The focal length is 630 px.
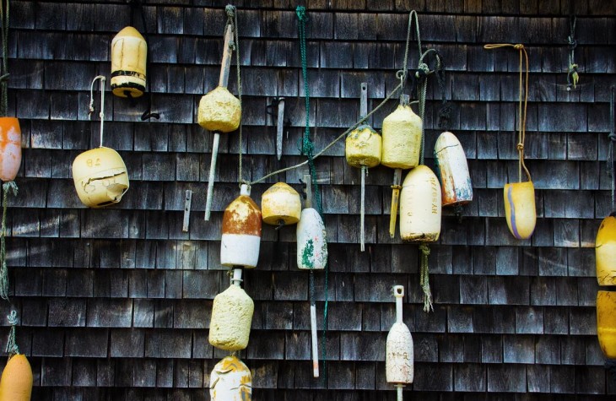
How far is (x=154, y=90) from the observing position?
143 inches

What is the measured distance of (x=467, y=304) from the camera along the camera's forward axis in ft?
11.7

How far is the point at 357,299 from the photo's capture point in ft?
11.6

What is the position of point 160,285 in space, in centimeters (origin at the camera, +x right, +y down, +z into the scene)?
(-83, 48, 353)

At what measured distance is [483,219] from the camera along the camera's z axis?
142 inches

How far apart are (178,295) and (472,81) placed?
6.88ft

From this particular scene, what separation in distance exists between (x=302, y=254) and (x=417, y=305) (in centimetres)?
74

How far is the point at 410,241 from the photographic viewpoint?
3459mm

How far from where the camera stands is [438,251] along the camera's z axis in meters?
3.59

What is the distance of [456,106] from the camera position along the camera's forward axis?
12.1ft

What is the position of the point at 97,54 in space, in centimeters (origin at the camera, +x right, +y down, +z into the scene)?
(-122, -85, 363)

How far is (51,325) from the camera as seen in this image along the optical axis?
11.4ft

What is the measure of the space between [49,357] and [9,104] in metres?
1.45

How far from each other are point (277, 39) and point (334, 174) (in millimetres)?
860

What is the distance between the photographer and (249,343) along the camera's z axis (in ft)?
11.5

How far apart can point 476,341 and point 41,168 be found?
2.65 m

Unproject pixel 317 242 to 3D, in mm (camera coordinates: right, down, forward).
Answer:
(53, 231, 3430)

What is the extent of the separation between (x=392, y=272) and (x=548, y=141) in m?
1.19
